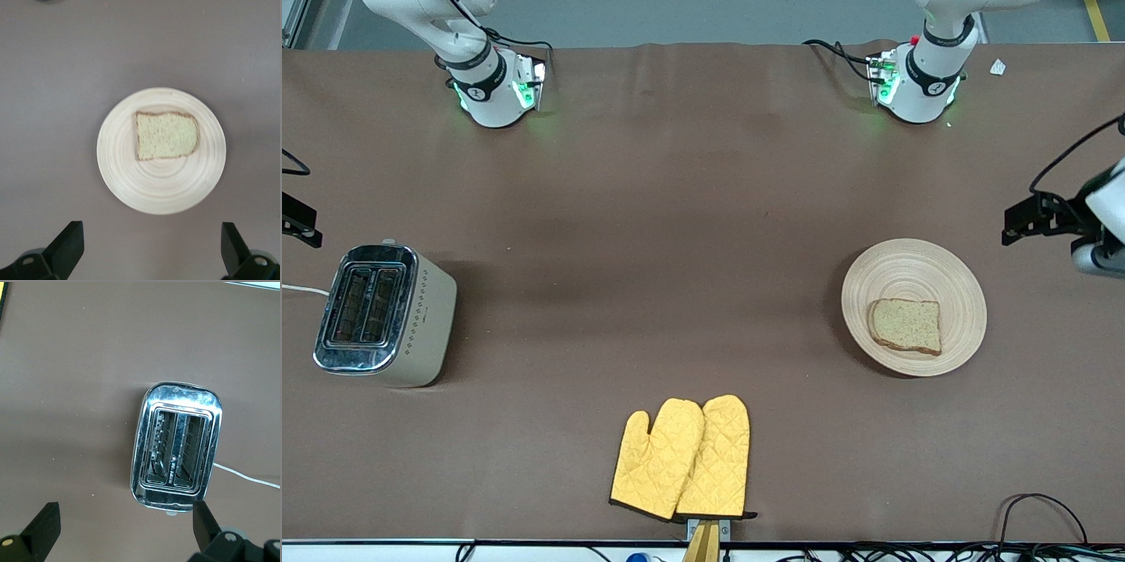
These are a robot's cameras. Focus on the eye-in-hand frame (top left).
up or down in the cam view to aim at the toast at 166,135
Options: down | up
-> up
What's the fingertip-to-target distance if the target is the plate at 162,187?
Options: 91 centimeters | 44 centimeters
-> 44 centimeters
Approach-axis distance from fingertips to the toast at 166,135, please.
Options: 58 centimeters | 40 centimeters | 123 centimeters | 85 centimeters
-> 40 centimeters
